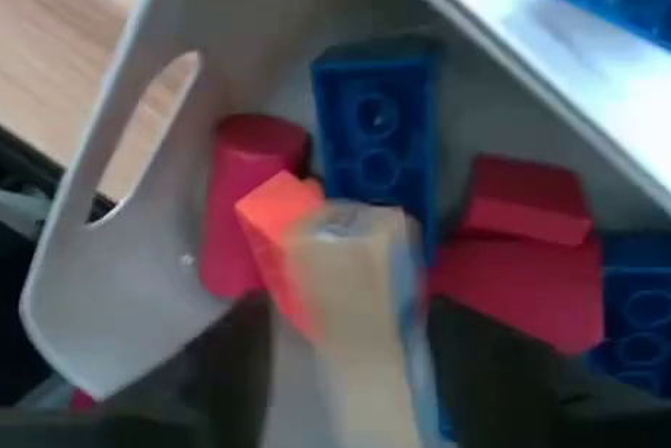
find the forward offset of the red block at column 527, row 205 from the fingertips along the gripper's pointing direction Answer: 2.8cm
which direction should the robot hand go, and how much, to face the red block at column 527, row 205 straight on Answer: right by 4.9cm / up by 1.7cm
